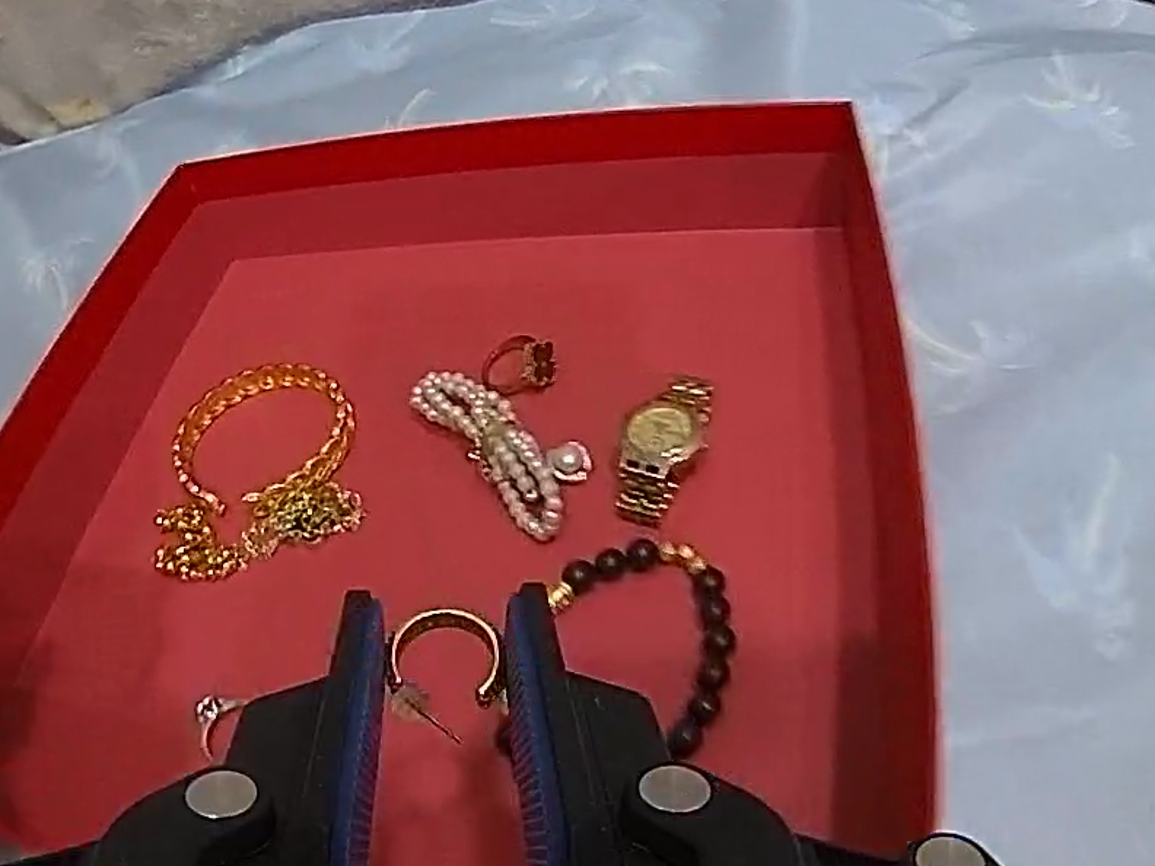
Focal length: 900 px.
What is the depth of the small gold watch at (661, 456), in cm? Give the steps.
True size ≈ 3.8 cm
Edges: (652, 524), (671, 384)
Apparent size = √((671 − 652)² + (524 − 384)²) = 141 px
Depth = focal length × true size / apparent size = 900 × 3.8 / 141 = 24.3 cm
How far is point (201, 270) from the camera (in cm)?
33.8
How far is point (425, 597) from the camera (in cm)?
22.9
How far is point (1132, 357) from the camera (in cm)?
20.5
